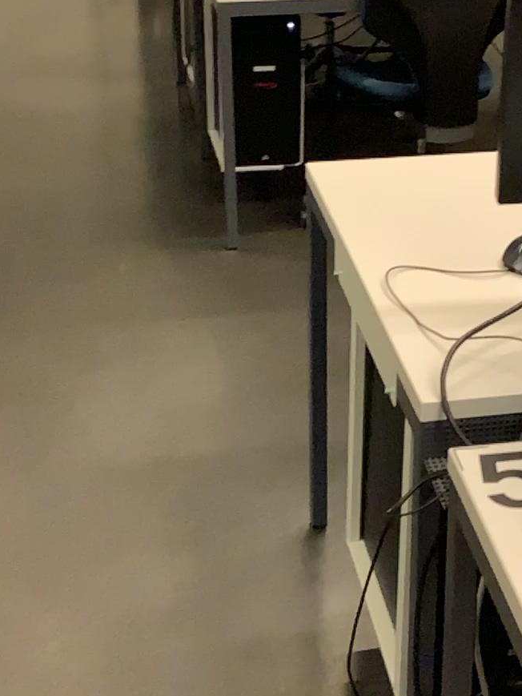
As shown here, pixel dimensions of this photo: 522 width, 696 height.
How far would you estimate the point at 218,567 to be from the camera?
2360mm

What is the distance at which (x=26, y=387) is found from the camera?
2936mm

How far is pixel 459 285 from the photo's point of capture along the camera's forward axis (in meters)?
1.69

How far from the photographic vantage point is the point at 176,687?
6.86ft

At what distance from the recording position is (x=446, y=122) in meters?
3.30

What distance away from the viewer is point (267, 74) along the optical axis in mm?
3624

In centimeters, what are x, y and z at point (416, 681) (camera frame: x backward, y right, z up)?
(-157, 19, -40)

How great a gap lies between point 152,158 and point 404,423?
2.90 m

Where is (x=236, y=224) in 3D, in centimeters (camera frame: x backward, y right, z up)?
(-372, -7, 36)

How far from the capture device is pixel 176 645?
218 cm

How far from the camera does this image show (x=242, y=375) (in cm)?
297

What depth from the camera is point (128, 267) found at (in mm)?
3498

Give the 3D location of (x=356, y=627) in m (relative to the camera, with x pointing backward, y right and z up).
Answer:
(-2.19, 0.16, -0.47)
